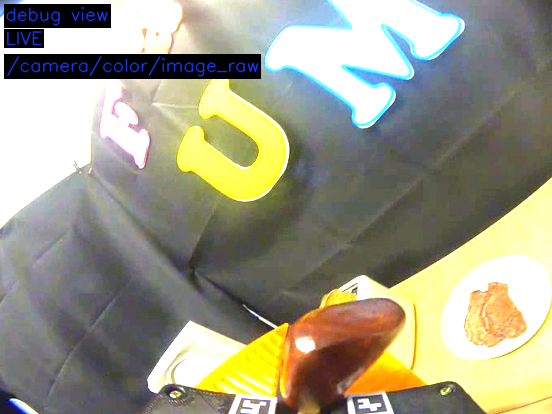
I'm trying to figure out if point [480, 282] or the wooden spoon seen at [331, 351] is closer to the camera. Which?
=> The wooden spoon seen at [331, 351]
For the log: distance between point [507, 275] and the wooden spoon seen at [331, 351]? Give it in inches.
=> 18.2 inches
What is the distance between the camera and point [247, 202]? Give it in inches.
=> 27.5 inches
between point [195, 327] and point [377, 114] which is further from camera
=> Point [377, 114]
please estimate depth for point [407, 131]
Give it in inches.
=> 17.7 inches
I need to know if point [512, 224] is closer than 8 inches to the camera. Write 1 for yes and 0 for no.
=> 0
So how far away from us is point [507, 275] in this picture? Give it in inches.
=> 12.0 inches
